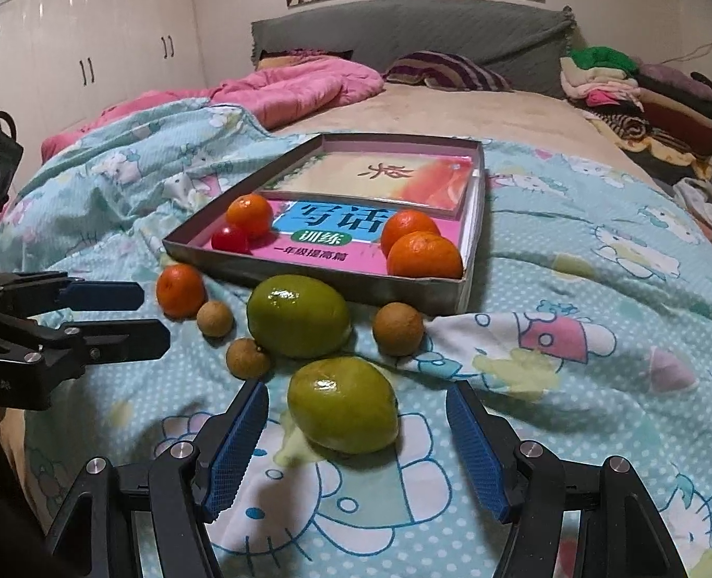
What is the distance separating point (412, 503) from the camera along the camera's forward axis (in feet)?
0.345

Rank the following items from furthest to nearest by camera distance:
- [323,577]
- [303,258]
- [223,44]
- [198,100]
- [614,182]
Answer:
[223,44] > [198,100] > [614,182] > [303,258] > [323,577]

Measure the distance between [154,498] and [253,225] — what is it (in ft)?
0.727

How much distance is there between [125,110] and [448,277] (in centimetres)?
118.2

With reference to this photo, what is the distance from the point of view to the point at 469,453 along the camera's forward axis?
8.7 centimetres

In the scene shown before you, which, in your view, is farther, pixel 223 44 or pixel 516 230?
pixel 223 44

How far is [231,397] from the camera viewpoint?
15.0 centimetres

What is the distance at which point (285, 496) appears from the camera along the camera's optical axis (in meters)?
0.110

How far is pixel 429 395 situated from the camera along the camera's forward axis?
0.140 meters

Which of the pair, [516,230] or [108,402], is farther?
[516,230]

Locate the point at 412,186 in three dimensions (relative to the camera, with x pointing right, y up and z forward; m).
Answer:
(0.054, 0.098, 0.295)

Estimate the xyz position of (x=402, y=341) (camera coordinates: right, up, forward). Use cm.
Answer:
(2.1, -2.4, 14.6)

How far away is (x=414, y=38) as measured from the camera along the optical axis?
1.515m

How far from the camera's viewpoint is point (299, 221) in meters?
0.280

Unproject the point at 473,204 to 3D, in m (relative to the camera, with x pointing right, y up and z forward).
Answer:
(0.103, 0.075, 0.263)

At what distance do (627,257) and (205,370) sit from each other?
0.312 metres

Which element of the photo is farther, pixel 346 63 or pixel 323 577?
pixel 346 63

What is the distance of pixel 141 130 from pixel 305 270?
529mm

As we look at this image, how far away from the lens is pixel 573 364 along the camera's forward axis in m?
0.127

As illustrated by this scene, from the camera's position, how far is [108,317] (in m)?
0.195

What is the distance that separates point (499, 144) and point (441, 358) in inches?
15.92

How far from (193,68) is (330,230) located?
9.958ft

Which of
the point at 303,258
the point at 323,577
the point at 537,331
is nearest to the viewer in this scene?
the point at 323,577
